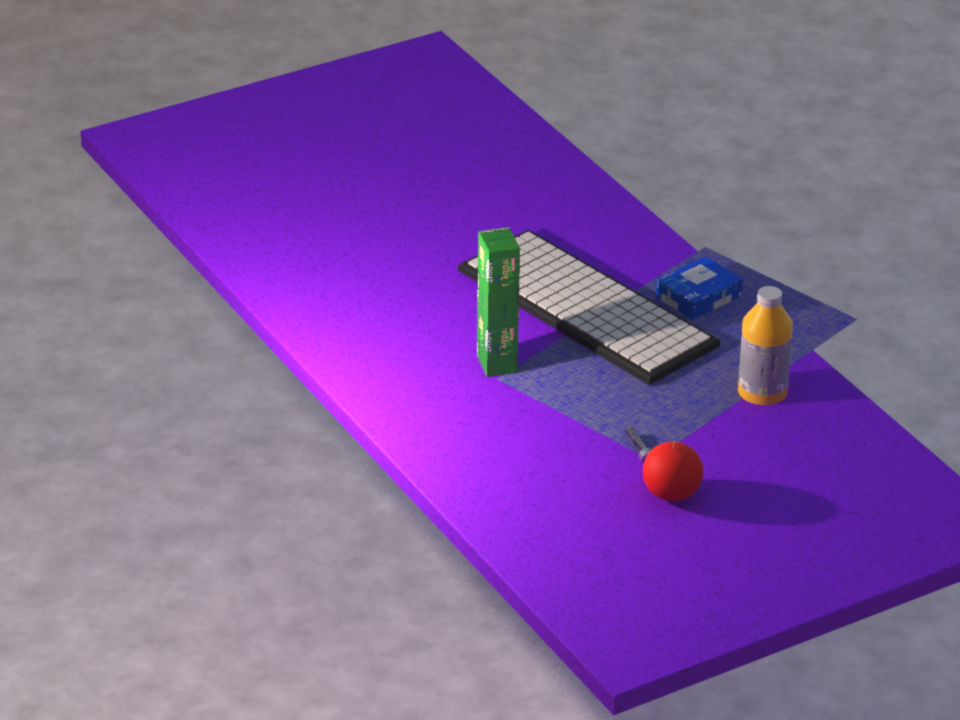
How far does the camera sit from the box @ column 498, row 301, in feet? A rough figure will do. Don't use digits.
fourteen feet

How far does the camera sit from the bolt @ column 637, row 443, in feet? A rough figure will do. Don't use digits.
fourteen feet

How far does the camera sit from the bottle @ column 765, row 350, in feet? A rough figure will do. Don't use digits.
fourteen feet

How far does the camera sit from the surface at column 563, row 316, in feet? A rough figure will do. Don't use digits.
fourteen feet

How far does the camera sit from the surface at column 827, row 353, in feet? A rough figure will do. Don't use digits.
nineteen feet

